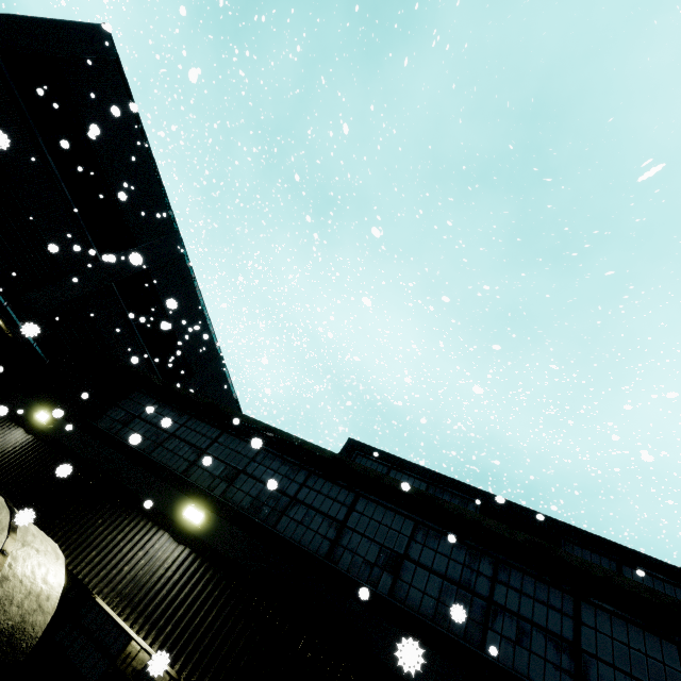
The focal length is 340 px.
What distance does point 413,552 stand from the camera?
242 inches

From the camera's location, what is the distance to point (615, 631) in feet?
16.6

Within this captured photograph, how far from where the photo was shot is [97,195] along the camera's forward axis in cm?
1438

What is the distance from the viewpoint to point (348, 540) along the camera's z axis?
6.40 meters

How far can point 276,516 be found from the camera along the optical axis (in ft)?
22.6

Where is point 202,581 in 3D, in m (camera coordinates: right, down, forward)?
(-2.39, 4.17, 5.89)

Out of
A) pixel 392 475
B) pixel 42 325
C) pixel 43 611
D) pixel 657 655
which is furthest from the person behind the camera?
pixel 42 325

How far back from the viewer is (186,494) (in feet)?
23.7

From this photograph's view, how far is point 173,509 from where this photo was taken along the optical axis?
7.02m

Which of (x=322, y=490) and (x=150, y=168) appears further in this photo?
(x=150, y=168)

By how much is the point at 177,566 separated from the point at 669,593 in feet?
35.3

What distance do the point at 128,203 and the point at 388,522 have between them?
16821 mm

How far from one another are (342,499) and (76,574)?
498 cm

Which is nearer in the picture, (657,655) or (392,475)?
(657,655)

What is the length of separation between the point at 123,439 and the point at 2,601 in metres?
5.50

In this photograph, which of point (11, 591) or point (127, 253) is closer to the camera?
point (11, 591)

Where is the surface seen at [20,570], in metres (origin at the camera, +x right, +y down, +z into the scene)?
(-3.68, 2.65, 3.92)

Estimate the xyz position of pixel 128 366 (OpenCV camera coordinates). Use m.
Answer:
(-6.81, 0.84, 10.93)

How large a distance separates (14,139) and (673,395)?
19218 mm

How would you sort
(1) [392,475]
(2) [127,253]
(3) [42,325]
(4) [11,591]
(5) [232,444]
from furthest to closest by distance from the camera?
(2) [127,253]
(3) [42,325]
(1) [392,475]
(5) [232,444]
(4) [11,591]

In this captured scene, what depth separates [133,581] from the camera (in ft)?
19.6

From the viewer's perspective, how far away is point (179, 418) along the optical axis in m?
9.29

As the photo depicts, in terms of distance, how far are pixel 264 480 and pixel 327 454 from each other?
4.90 feet
